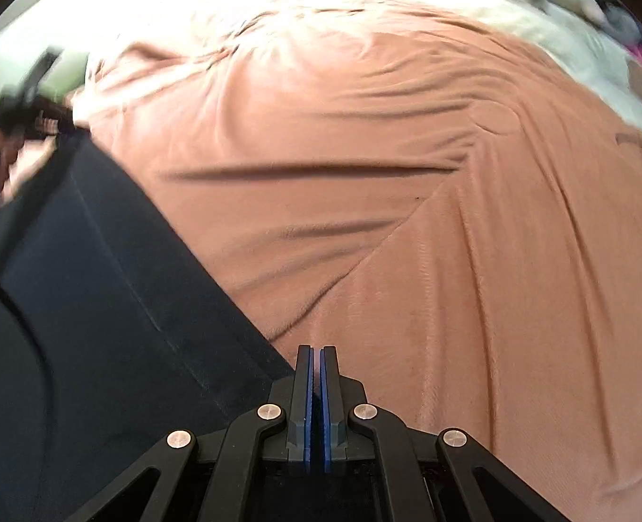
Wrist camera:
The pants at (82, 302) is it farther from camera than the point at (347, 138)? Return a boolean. False
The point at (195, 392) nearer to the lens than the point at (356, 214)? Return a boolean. True
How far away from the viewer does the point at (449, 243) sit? Close to 7.5 inches.
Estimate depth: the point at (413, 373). The camera is 5.9 inches from the point at (413, 373).
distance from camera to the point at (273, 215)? The camera is 8.5 inches from the point at (273, 215).
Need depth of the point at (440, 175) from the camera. Looks like 8.7 inches.
